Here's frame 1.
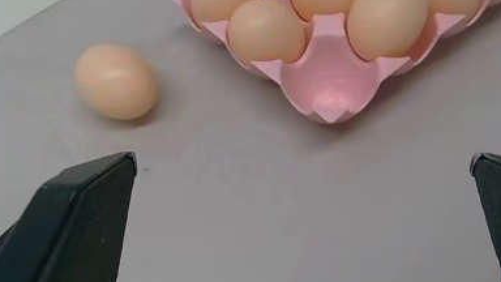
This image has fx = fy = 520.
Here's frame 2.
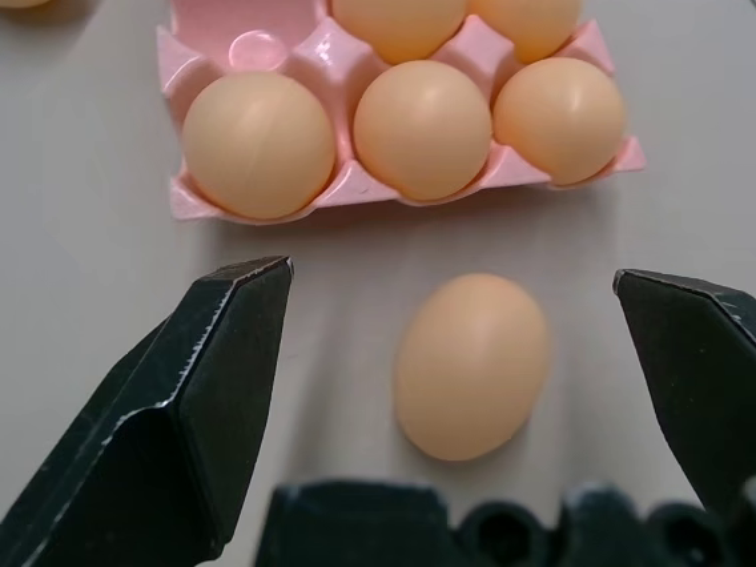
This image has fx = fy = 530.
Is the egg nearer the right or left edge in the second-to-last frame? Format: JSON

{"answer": "left"}

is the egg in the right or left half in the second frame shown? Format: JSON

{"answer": "left"}

